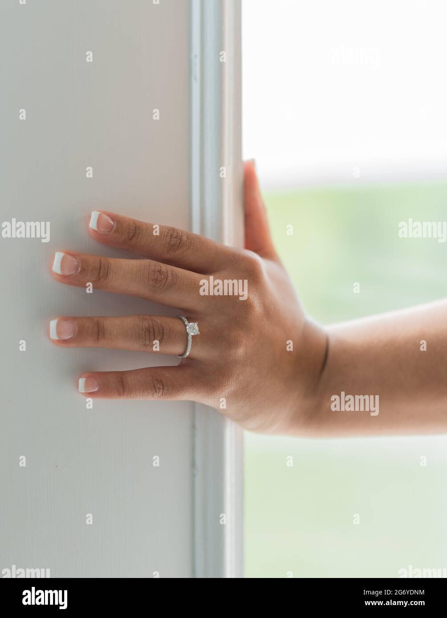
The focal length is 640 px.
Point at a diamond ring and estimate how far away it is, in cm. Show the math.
Position in the image: (189, 333)
Endpoints: (184, 315), (185, 358)
Size in the image = sqrt((185 - 184)^2 + (358 - 315)^2) = 43 px
True size: about 1.9 cm
Distance = focal length * true size / size in the image = 640 * 1.9 / 43 = 28.3 cm
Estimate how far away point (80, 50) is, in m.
0.286
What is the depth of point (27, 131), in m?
0.274
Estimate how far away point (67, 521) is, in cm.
28.6
